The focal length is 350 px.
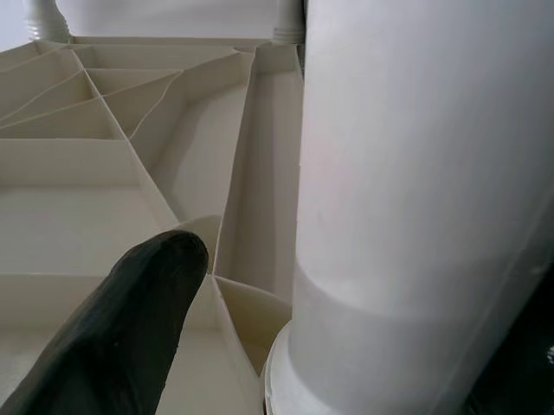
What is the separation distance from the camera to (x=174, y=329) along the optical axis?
78mm

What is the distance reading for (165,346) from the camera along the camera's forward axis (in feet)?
0.24

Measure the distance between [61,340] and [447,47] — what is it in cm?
7.9

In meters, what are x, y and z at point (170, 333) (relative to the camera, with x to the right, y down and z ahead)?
(-0.023, 0.028, 0.075)

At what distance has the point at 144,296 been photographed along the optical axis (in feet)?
0.22

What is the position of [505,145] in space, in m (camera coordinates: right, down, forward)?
(0.039, -0.010, 0.058)

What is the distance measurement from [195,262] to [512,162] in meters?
0.07

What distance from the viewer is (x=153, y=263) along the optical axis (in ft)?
0.24

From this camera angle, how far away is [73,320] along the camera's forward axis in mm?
61

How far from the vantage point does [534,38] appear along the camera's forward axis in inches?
2.06

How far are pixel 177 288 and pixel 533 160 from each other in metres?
0.07

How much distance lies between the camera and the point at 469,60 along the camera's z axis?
0.06 m

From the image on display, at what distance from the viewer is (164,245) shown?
0.265 ft

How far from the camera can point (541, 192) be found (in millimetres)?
61

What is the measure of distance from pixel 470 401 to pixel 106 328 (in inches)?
2.62

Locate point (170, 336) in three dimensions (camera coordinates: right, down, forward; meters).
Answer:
(-0.023, 0.029, 0.075)

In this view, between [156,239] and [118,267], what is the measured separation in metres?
0.01
